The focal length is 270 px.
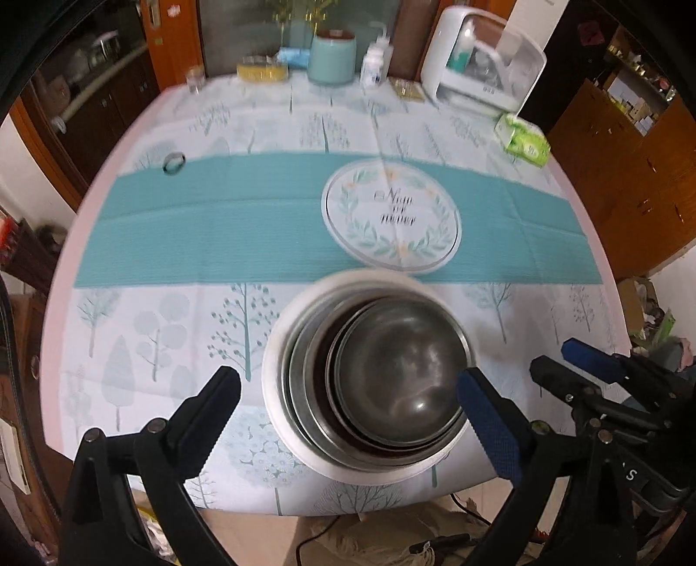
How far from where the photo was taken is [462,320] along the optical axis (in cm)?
30.3

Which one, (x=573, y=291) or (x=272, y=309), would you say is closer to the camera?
(x=272, y=309)

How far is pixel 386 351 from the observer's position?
19.5cm

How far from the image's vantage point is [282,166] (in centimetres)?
35.8

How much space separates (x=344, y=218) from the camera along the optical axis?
0.334m

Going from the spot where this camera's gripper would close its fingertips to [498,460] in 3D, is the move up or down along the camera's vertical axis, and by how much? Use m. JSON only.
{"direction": "down", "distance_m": 0.022}

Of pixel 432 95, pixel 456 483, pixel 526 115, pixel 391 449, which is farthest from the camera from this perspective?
pixel 526 115

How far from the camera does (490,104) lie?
45.6 cm

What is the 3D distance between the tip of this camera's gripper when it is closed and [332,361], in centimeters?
5.7

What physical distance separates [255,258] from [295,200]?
99 millimetres

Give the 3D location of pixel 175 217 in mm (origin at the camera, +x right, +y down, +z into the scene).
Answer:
(-235, -106, 305)

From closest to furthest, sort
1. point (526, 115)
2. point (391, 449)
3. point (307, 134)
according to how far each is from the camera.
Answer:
point (391, 449) → point (307, 134) → point (526, 115)

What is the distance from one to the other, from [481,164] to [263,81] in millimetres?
523

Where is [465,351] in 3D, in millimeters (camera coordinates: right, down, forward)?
(97, 46, 199)

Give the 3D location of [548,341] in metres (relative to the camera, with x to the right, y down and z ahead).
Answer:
(0.300, 0.069, 0.310)

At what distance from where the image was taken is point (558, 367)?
0.120 m

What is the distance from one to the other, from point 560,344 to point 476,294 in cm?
18.1

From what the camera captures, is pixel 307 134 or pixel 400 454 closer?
pixel 400 454

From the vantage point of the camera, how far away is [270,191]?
0.337m

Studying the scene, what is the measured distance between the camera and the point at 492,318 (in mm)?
310

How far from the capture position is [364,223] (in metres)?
0.335

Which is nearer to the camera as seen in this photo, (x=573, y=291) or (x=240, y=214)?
(x=240, y=214)

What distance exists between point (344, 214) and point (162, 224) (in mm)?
255

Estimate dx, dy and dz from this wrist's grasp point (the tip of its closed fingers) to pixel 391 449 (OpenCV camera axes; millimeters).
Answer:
(33, 77, 39)

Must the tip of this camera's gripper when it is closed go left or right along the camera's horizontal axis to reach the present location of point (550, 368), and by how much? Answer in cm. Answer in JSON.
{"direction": "right", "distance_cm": 12.5}

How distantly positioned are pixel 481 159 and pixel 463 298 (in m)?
0.329
